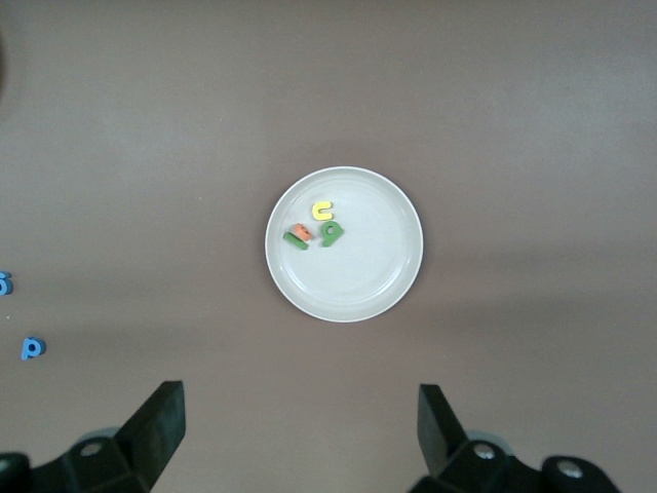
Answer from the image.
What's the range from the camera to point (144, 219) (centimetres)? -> 52.6 centimetres
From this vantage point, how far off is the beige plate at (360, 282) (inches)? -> 20.7 inches
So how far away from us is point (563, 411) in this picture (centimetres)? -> 55.4 centimetres
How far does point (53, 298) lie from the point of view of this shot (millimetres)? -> 550 millimetres
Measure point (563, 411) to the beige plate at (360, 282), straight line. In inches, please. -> 13.5 inches
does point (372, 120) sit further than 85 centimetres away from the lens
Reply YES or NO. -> NO
